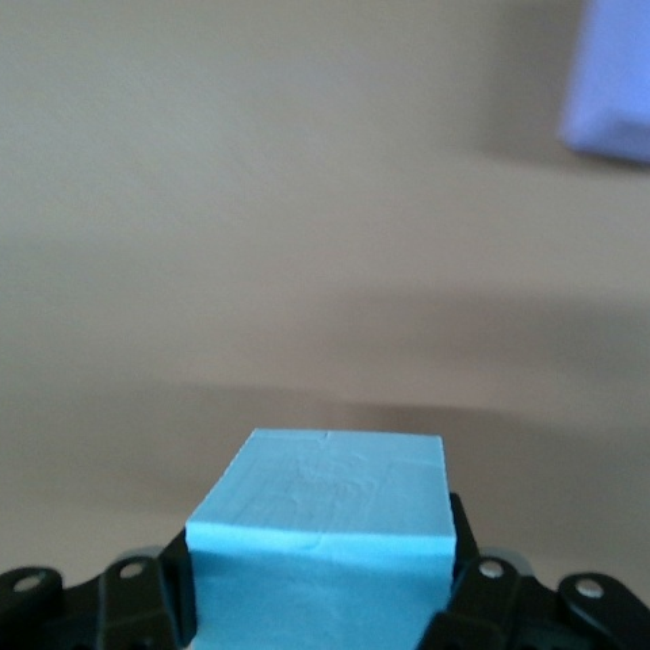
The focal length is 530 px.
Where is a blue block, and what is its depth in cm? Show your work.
Position in the image: (322, 538)
Endpoints: (187, 540), (455, 540)
Apparent span = 455 − 187 = 268 px
Actual span ≈ 5.9 cm
Distance from the camera = focal length × actual span ÷ apparent span = 530 × 5.9 ÷ 268 = 11.7 cm
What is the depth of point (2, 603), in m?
0.100
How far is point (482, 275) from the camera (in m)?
0.231
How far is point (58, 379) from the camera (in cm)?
25.1
